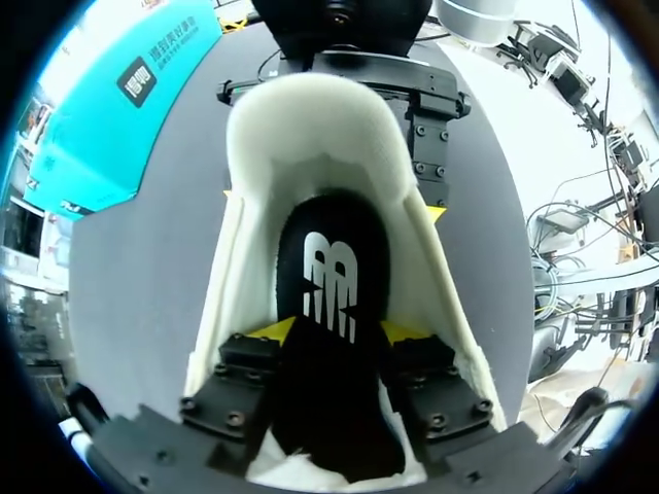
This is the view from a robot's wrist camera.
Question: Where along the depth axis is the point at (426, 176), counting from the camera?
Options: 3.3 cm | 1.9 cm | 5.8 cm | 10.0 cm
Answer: 10.0 cm

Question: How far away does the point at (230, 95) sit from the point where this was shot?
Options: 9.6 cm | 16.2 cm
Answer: 9.6 cm

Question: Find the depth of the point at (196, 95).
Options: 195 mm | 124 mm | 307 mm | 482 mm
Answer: 195 mm

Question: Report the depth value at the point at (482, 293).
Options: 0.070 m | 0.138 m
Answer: 0.138 m

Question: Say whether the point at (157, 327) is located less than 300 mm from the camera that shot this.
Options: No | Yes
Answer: Yes

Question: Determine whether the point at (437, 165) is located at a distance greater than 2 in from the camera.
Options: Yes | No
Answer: Yes

